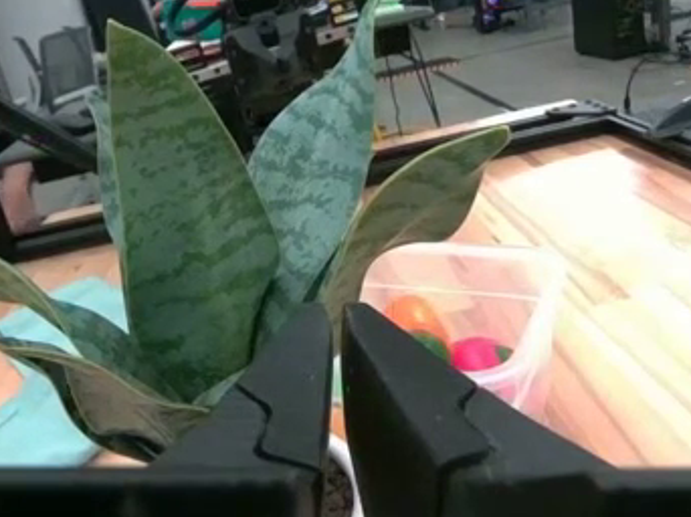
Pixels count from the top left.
horizontal and vertical fingertip correction for the red ball located at <471, 350> (metres): right by 0.090, down by 0.132
the teal cloth located at <27, 435> lateral side relative to the gripper: left
depth to the red ball located at <471, 350> (metres): 0.345
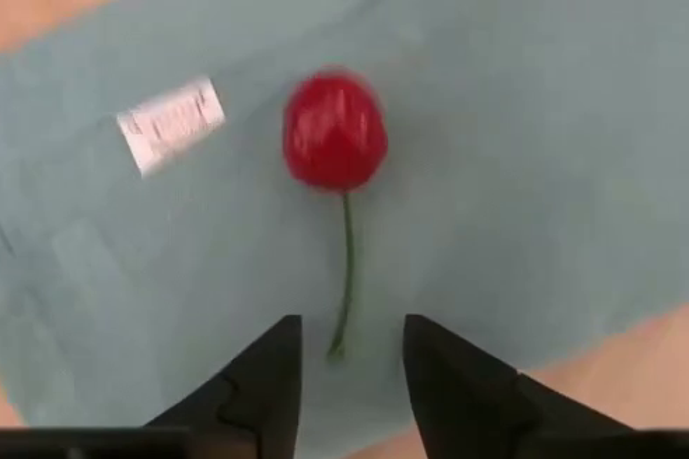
horizontal and vertical fingertip correction for the teal cloth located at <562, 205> (metres): right by 0.047, up by 0.029
the white label lateral side relative to the gripper: left
depth to the white label (metres): 0.112
